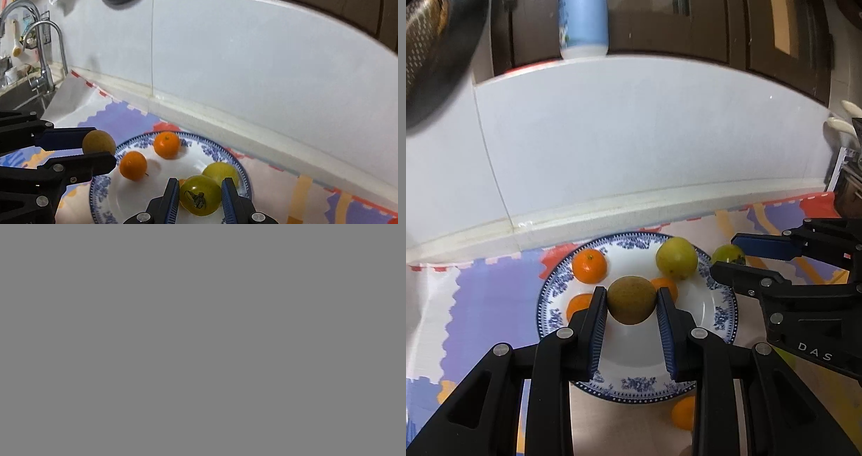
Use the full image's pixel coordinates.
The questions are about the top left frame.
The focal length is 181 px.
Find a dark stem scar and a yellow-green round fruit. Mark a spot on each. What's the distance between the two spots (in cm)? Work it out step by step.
Dark stem scar: at (198, 201), depth ≈ 11.0 cm
Yellow-green round fruit: at (221, 171), depth ≈ 21.0 cm
Gap in the image plane ≈ 2.6 cm
Depth gap = 21.0 - 11.0 = 10.0 cm
Distance = √(gap in the image plane² + depth gap²) = √(2.6² + 10.0²) = 10.3 cm
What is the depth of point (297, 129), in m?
0.240
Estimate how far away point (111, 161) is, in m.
0.121
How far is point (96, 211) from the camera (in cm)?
18.0
